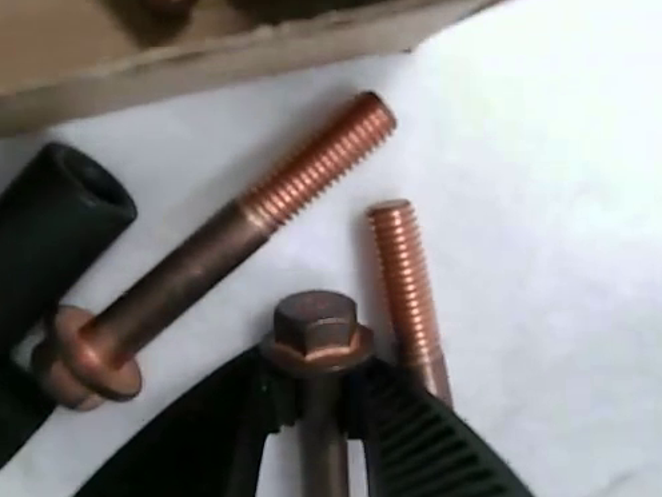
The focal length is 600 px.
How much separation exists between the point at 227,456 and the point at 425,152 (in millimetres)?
73

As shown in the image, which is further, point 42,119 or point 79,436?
point 79,436

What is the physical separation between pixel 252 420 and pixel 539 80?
0.293 ft

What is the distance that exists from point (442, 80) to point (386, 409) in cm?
6.8

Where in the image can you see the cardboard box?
(176,51)

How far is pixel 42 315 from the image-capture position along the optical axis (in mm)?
131

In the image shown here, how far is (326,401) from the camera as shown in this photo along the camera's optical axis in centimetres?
12.3

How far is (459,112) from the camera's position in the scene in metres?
0.128

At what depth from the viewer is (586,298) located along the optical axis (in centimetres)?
13.5

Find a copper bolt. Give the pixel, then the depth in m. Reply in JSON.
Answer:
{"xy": [314, 337], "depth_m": 0.120}

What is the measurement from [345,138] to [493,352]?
0.059 metres

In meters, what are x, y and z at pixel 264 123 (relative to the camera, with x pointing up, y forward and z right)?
(0.026, 0.128, -0.014)

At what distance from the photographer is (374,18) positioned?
0.276 ft

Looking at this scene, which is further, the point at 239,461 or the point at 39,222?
the point at 39,222

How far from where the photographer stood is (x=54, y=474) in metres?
0.144

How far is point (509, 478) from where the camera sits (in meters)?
0.091

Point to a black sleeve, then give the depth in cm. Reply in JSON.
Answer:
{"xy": [28, 249], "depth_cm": 11.9}

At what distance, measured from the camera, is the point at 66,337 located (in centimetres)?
12.5

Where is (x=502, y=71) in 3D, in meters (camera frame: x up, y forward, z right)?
(0.037, 0.126, 0.035)
